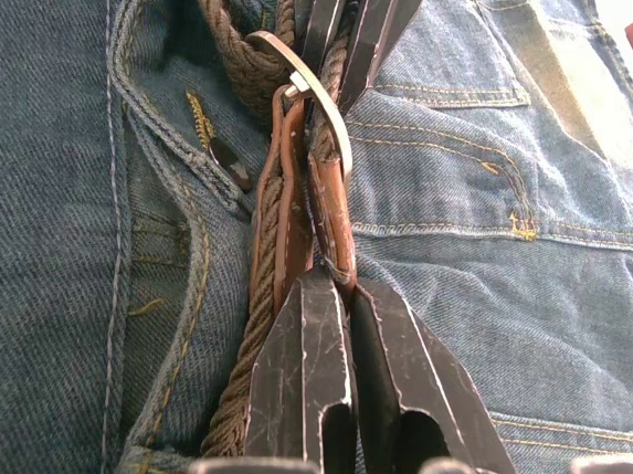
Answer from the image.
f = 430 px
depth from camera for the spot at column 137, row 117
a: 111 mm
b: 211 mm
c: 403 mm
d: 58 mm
a
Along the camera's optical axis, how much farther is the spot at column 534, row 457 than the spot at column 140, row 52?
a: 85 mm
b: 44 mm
b
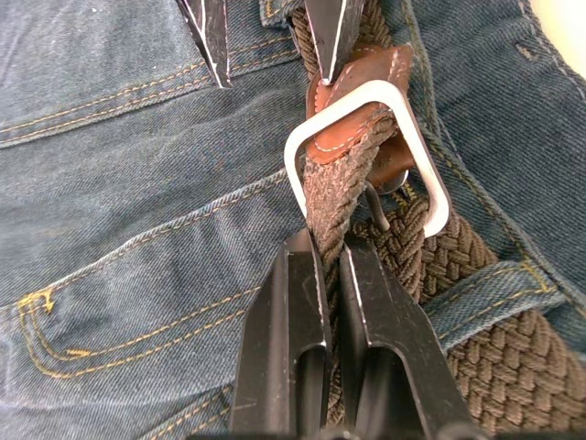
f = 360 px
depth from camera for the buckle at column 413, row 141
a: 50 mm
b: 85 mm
b
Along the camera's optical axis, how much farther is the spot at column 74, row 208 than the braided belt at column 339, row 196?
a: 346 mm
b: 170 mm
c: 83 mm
c
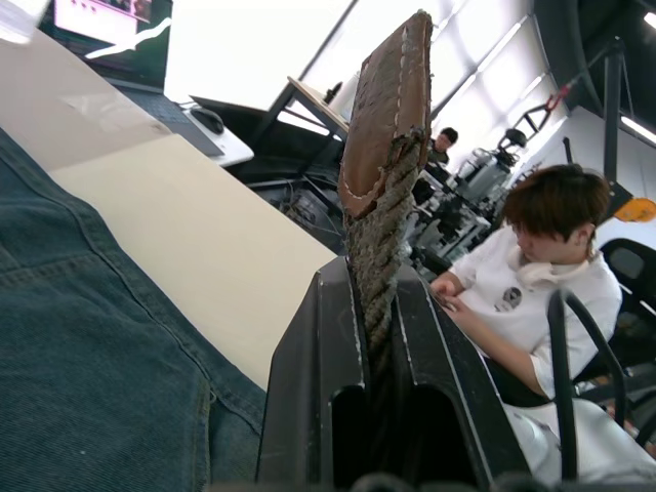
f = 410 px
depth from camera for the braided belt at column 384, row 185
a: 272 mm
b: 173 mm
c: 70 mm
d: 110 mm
c
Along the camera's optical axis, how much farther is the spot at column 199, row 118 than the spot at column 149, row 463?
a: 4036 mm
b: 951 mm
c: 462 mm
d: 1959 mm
b
